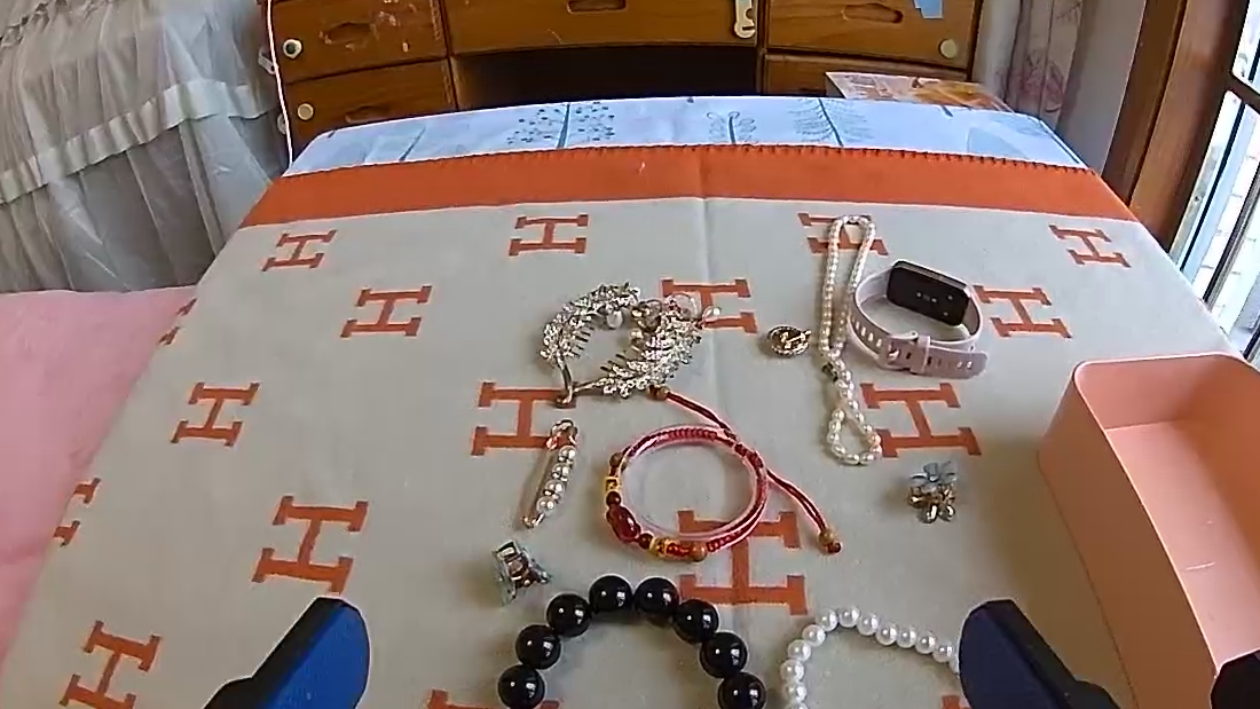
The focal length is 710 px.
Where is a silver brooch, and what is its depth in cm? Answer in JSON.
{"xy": [662, 340], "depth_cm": 33.5}
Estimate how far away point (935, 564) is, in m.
0.25
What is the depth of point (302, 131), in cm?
108.9
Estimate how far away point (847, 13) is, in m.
0.91
